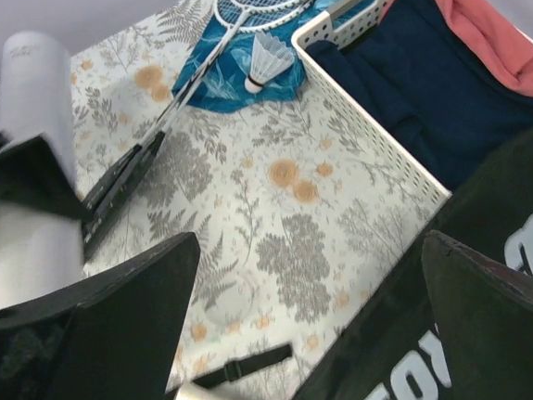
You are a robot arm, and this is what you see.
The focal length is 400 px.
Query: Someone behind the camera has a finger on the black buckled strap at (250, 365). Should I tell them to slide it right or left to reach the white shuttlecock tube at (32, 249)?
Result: left
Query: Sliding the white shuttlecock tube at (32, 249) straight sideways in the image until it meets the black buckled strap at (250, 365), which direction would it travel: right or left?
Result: right
